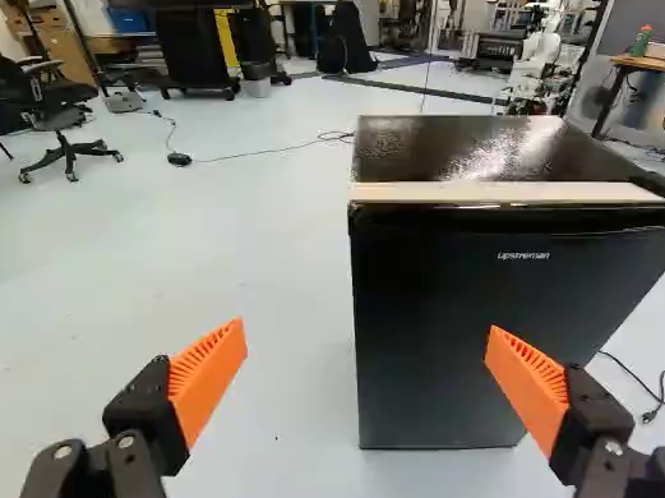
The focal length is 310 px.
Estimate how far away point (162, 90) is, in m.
3.937
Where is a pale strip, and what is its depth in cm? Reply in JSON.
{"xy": [506, 193], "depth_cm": 41.0}
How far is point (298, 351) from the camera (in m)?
1.092
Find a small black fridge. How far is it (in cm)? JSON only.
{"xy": [460, 289], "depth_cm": 45.1}
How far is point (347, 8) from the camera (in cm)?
459.4
